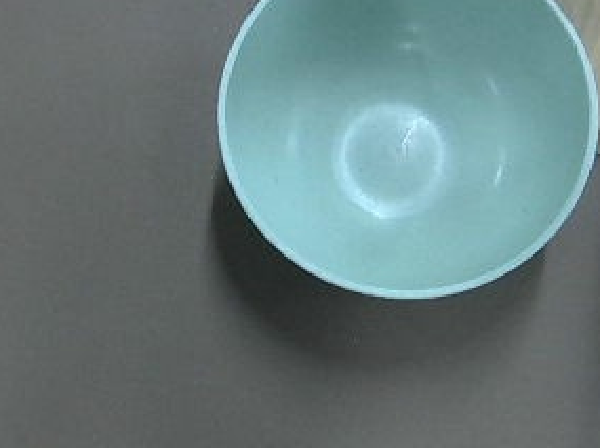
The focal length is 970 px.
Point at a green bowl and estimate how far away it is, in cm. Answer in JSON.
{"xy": [409, 106], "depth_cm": 39.6}
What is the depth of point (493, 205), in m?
0.374
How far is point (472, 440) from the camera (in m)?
0.383
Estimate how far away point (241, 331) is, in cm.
39.4
